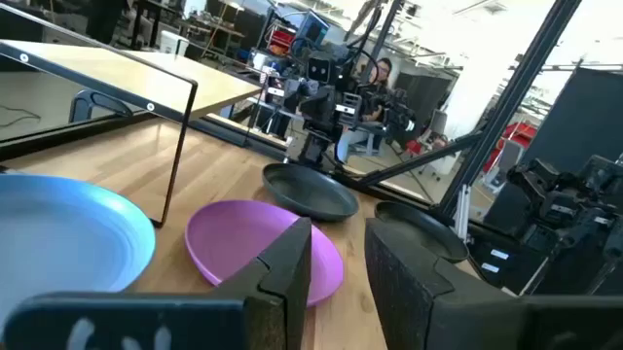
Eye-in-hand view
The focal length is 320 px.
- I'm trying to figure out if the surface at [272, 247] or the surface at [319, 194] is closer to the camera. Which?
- the surface at [272, 247]
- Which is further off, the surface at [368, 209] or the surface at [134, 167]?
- the surface at [368, 209]
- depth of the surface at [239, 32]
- about 463.6 cm
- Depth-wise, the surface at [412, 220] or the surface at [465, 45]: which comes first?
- the surface at [412, 220]
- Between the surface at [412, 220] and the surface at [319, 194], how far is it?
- about 23.0 cm
